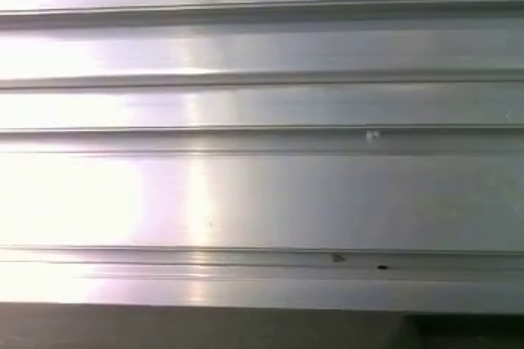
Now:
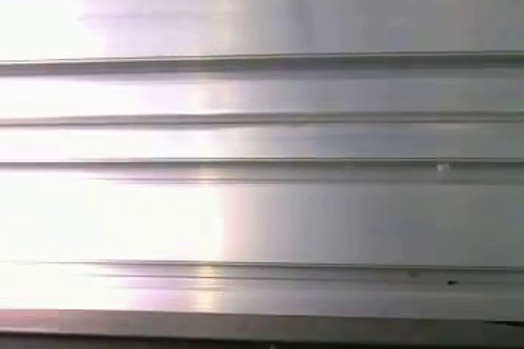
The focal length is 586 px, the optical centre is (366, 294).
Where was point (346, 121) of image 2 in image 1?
[256, 80]
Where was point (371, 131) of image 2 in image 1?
[285, 92]
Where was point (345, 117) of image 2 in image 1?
[254, 75]
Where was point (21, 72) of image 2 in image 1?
out of view
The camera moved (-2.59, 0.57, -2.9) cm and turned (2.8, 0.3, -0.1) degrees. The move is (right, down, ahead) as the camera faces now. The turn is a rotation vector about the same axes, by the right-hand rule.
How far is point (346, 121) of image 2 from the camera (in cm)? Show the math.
In image 1: (256, 80)
Lens distortion: small
Corrected for the turn = (256, 80) rotated by (-2.8, -0.3, 0.1) degrees = (255, 112)
Disparity in x = 255 − 346 = -91 px
Pixels from centre = 255 − 366 = -111 px
Depth = (focal length × move right − pixels from centre × move ahead) / disparity = (586 × (-2.59) − (-111) × (-2.9)) / (-91) = (-1517.74 − 321.9) / (-91) = -1839.64 / (-91) = 20.2 cm
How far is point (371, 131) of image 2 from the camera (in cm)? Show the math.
In image 1: (285, 92)
Lens distortion: small
Corrected for the turn = (285, 92) rotated by (-2.8, -0.3, 0.1) degrees = (283, 123)
Disparity in x = 283 − 371 = -88 px
Pixels from centre = 283 − 366 = -83 px
Depth = (focal length × move right − pixels from centre × move ahead) / disparity = (586 × (-2.59) − (-83) × (-2.9)) / (-88) = (-1517.74 − 240.7) / (-88) = -1758.44 / (-88) = 20.0 cm
